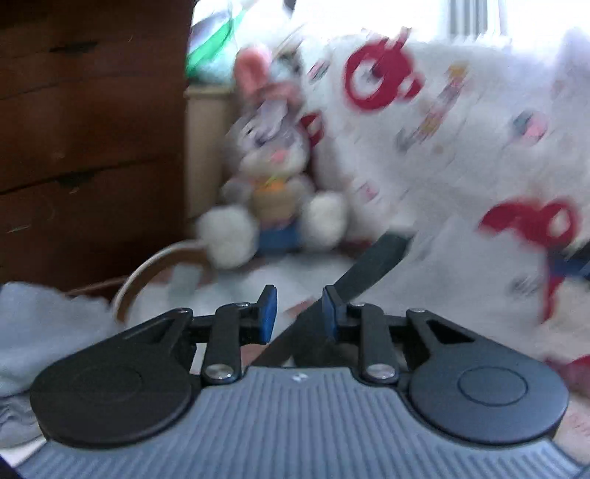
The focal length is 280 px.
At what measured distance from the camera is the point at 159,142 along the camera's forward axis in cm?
35.0

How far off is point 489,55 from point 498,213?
0.34m

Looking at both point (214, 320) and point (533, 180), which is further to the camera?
point (533, 180)

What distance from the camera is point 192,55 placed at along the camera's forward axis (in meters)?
0.47

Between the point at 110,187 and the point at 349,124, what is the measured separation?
0.53 m

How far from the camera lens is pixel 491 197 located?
41.7 centimetres

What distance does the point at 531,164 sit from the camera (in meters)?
0.35

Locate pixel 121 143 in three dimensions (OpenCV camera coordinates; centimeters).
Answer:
(-24.8, -12.5, 31.0)

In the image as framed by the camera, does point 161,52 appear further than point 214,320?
Yes

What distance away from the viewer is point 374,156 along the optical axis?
592 mm

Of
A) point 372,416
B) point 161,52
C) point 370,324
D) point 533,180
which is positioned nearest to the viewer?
point 372,416

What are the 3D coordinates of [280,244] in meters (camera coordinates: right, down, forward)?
(-0.041, 0.023, 0.583)

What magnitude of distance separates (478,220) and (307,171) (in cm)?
41.5

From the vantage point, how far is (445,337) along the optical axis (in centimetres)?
7.9

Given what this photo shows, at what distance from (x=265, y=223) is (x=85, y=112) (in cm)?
40.0

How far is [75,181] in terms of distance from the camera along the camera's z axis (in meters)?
0.28

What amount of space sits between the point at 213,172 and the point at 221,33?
0.34m

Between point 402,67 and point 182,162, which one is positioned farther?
point 402,67

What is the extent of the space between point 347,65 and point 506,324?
700mm

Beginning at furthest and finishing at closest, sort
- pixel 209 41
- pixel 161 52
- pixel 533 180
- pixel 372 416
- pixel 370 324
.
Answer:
pixel 209 41 > pixel 533 180 > pixel 161 52 > pixel 370 324 > pixel 372 416

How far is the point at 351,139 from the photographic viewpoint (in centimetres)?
62.3

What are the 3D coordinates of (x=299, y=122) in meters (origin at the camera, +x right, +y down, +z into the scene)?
(-0.001, -0.275, 0.647)

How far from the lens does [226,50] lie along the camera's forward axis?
52.2 cm
